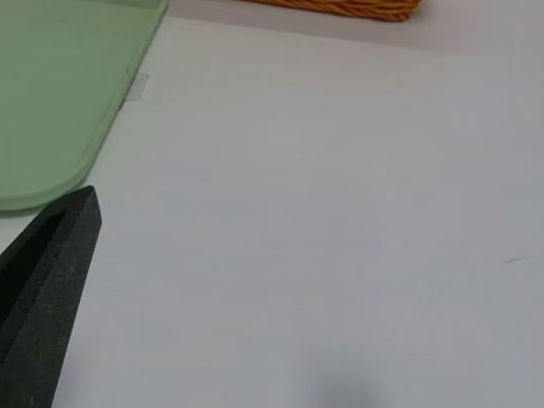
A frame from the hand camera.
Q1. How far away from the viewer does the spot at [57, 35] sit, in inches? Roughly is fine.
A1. 15 in

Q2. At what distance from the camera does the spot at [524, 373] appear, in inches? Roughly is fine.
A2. 9 in

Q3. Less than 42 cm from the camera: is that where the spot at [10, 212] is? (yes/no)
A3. Yes

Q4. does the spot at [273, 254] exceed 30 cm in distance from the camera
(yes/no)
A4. No

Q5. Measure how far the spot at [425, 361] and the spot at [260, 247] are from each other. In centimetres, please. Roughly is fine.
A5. 8 cm

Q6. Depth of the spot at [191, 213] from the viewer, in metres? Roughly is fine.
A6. 0.27 m

